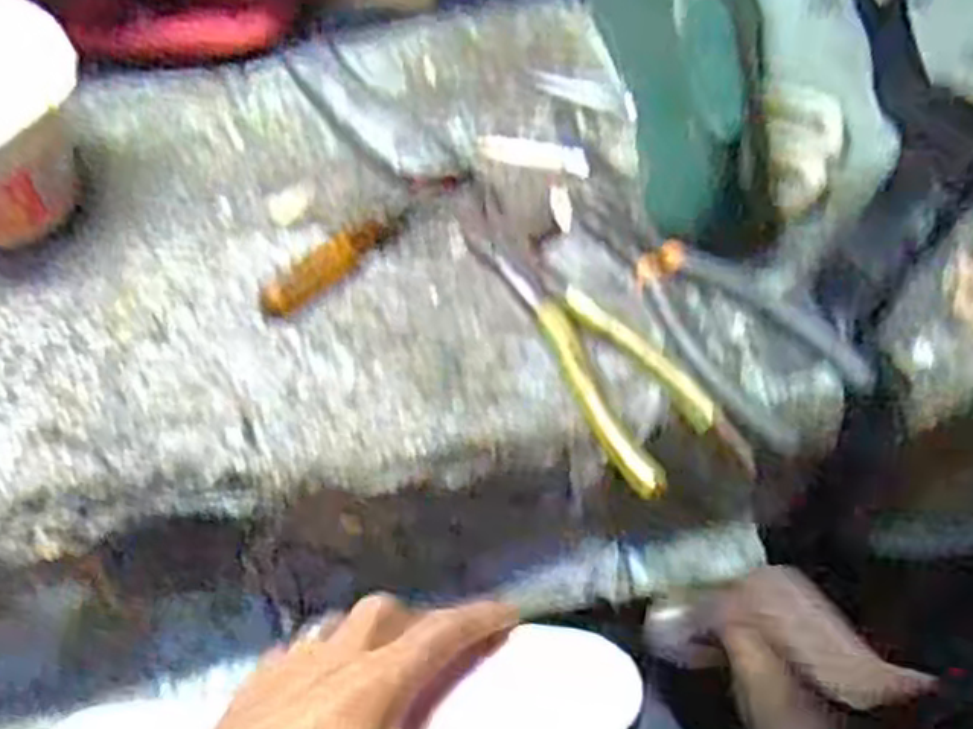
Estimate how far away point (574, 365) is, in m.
0.49
